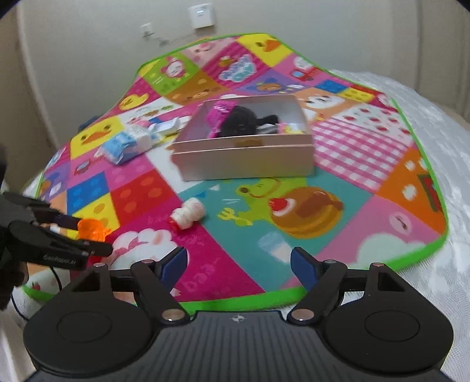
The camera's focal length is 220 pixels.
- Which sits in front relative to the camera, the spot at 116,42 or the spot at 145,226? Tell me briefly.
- the spot at 145,226
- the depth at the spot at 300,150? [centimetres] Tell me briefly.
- Roughly 27.5 cm from the viewpoint.
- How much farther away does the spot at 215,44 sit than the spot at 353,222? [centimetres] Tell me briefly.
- 51.9 cm, approximately.
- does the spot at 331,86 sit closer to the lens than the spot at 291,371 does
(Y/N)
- N
